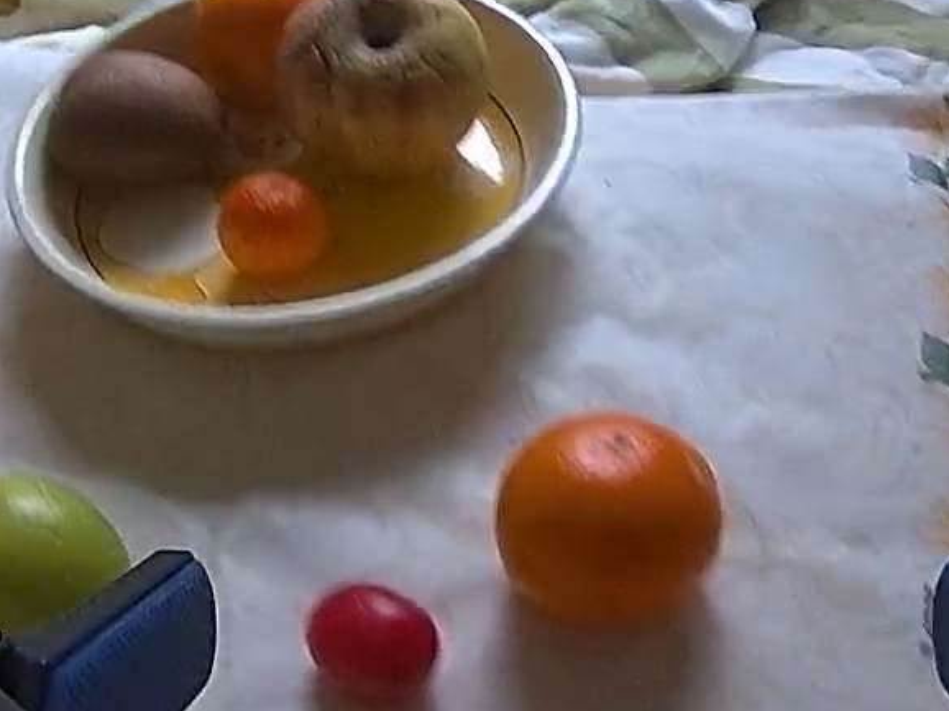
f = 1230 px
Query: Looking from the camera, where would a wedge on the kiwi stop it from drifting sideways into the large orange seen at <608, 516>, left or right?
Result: right
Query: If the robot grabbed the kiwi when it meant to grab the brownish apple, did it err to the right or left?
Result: left
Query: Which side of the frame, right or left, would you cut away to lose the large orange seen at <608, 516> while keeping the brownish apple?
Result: right
